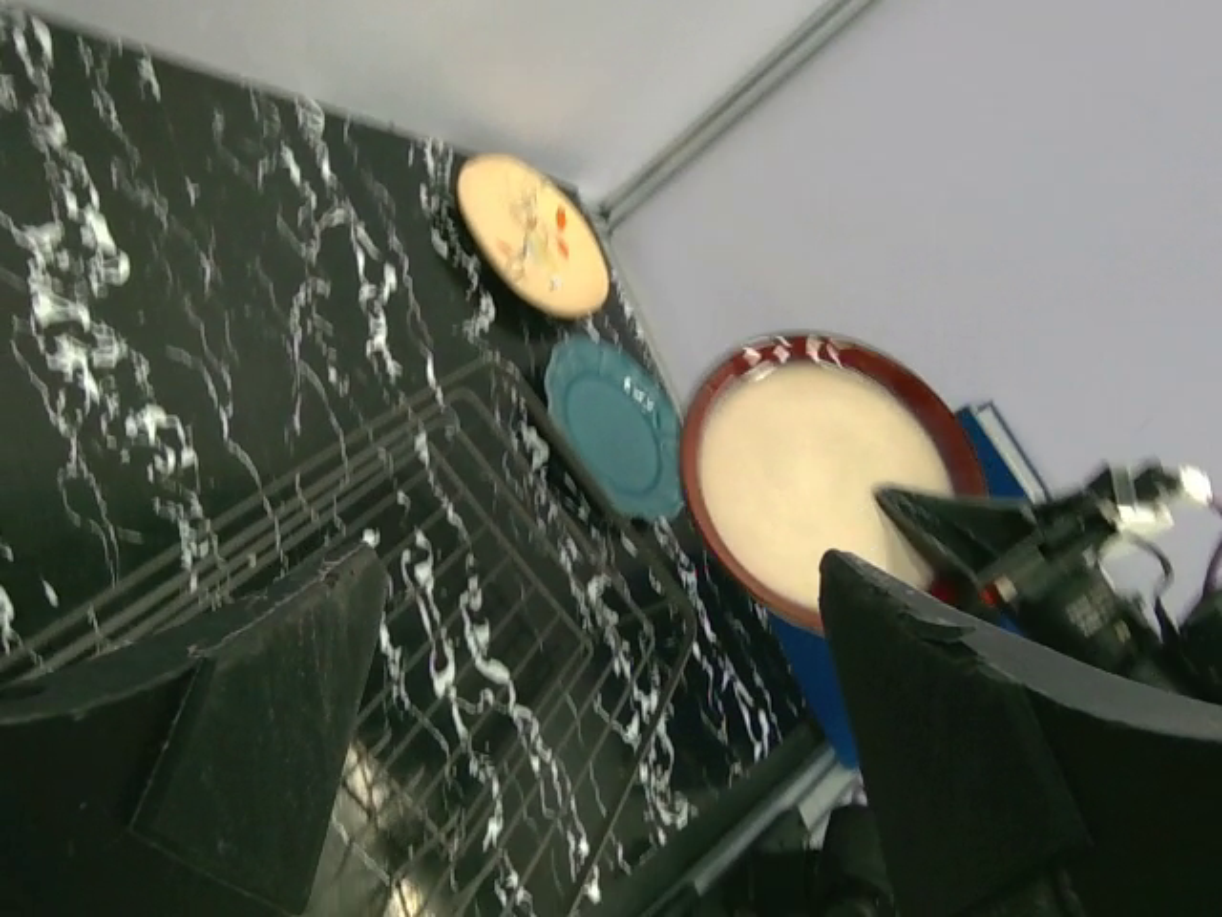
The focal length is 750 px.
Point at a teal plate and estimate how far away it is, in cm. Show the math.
Location: (613, 426)
Opposite edges: (560, 340), (682, 507)
Size in pixels = √((682 − 560)² + (507 − 340)²) = 207 px
Real size ≈ 20.9 cm
Distance from the camera = focal length × real size ÷ size in pixels = 750 × 20.9 ÷ 207 = 75.7 cm
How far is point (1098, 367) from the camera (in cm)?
71.0
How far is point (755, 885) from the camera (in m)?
0.61
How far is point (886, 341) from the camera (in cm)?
82.7
